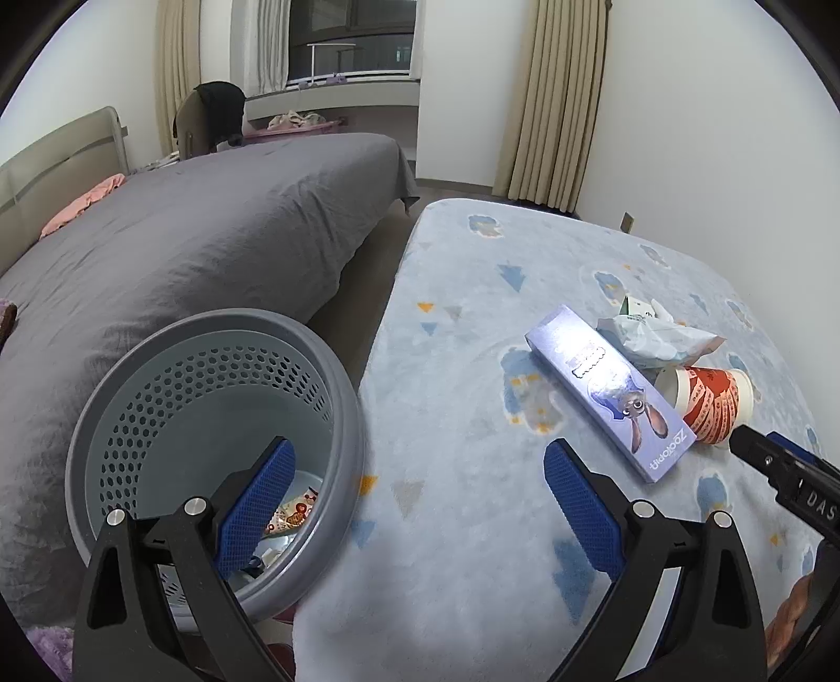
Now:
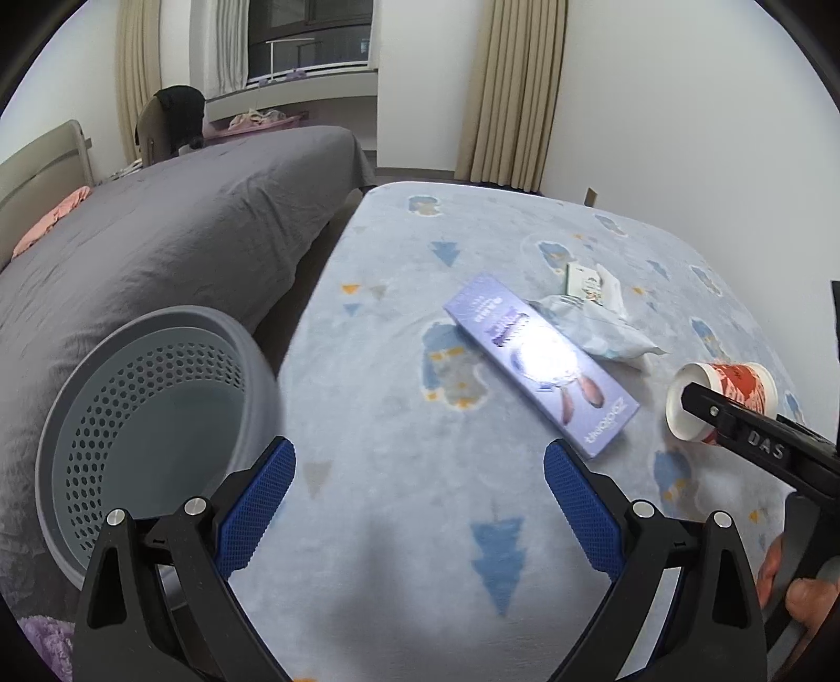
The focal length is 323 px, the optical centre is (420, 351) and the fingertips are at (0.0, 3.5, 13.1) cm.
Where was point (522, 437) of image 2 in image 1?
[593, 460]
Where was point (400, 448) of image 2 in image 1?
[489, 469]
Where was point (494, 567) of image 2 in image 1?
[570, 580]
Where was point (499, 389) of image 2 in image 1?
[572, 415]
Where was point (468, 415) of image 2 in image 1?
[547, 439]
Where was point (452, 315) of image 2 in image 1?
[533, 343]
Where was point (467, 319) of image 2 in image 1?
[548, 349]
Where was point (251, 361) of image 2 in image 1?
[335, 374]
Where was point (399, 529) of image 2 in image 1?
[489, 546]
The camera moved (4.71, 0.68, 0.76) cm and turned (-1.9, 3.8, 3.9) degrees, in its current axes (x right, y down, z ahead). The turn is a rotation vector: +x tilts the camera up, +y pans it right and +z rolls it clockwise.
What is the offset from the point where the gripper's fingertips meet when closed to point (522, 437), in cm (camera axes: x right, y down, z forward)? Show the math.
Same point in image 1: (593, 460)
Lens distortion: too large to triangulate
Depth by eye ≈ 19.6 cm
Right of the camera ≈ 6.6 cm
Down from the camera ≈ 5.5 cm
From the fingertips = (right, down, depth) - fingertips = (6.6, 5.5, 19.6) - (0.0, 3.5, 13.1) = (6.6, 2.0, 6.5) cm
Would closing now pinch that exact spot? no
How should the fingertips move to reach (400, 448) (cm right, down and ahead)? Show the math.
Same point in image 1: (489, 469)
Lens distortion: too large to triangulate
Depth by eye ≈ 18.7 cm
Right of the camera ≈ -1.2 cm
Down from the camera ≈ 5.8 cm
From the fingertips = (right, down, depth) - fingertips = (-1.2, 5.8, 18.7) - (0.0, 3.5, 13.1) = (-1.2, 2.3, 5.6) cm
Would closing now pinch that exact spot? no
